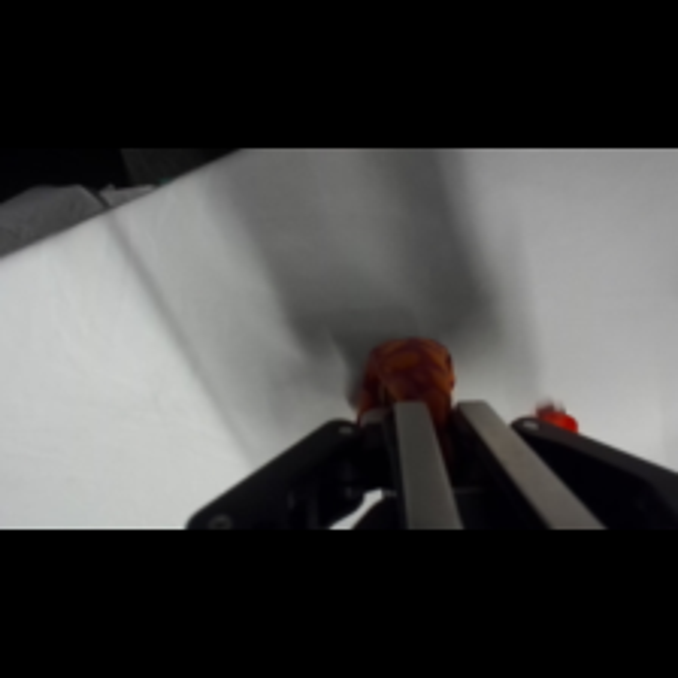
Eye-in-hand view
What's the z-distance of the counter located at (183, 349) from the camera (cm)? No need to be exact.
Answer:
18cm.
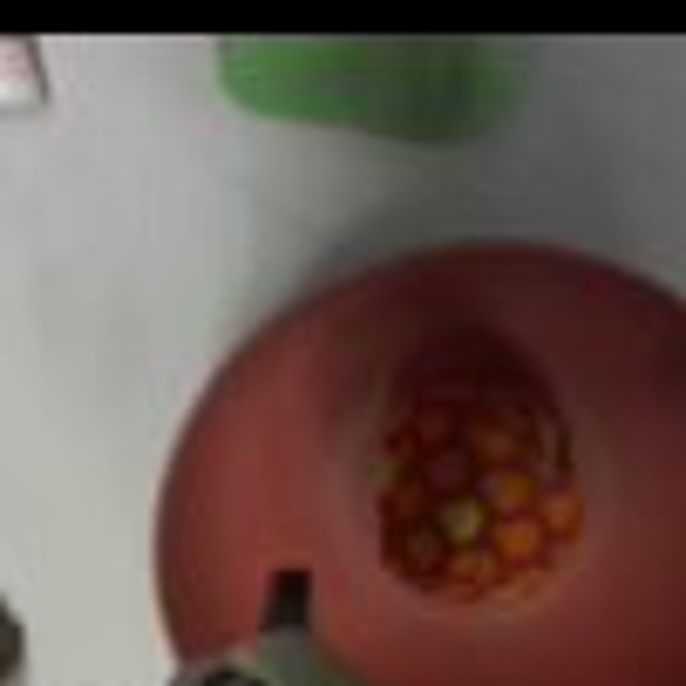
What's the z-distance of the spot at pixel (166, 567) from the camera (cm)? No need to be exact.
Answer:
22cm.
